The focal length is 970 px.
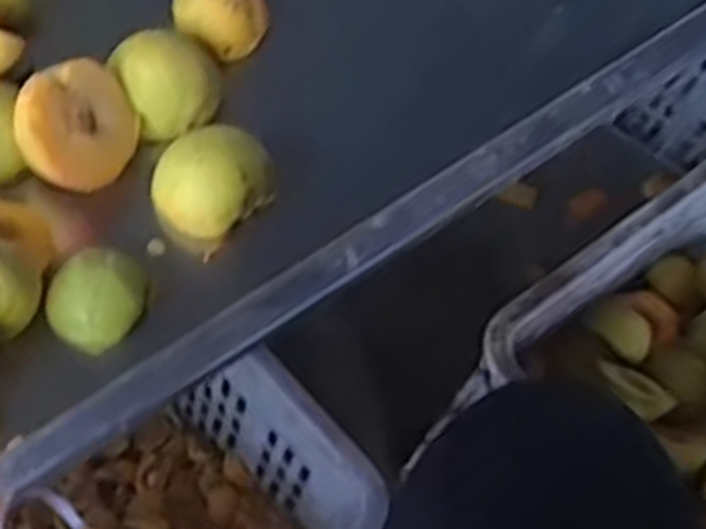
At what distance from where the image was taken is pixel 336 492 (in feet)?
2.209

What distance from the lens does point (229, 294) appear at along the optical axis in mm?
578

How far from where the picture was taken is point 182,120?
595 mm

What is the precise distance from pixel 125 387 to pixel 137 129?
194mm

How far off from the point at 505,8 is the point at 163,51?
0.267 metres

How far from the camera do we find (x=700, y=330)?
0.944m

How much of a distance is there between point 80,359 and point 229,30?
24.0 centimetres

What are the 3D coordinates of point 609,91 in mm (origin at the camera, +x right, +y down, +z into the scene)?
(133, -94, 607)

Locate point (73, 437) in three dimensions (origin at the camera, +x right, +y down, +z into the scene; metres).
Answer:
(-0.131, 0.081, 0.438)

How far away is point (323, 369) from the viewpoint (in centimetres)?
96.0

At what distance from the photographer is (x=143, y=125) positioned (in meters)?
0.586

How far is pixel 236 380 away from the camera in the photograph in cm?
71.3

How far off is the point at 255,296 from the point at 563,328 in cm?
44.1

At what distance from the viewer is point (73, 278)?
0.513m

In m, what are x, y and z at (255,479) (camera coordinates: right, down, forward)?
(-0.081, 0.176, 0.788)

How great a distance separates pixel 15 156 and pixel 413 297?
0.644 meters

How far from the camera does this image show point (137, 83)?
1.912 ft
